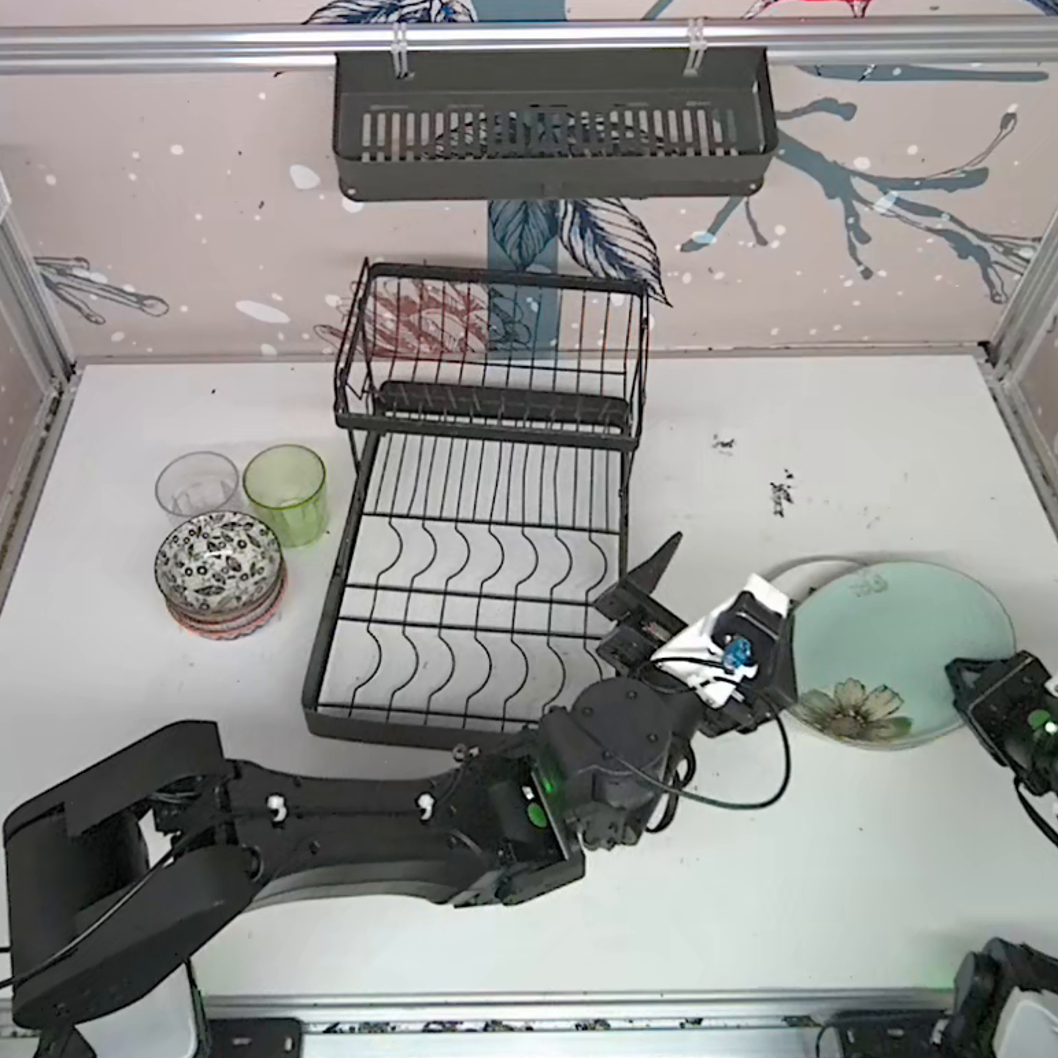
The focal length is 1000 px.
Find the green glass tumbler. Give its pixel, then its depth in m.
(283, 480), 1.023 m
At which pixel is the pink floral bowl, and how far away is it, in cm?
(229, 562), 99.1 cm
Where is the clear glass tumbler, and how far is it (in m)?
(211, 483), 1.057 m
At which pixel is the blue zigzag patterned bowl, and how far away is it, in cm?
(252, 631), 95.0 cm
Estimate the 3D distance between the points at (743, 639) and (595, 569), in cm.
43.0
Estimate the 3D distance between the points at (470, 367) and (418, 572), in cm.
21.5
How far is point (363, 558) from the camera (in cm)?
103.8
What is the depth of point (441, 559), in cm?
102.4
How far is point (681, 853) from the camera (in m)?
0.85
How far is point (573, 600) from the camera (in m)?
0.99
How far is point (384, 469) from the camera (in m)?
1.09
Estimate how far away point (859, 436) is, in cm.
115.0
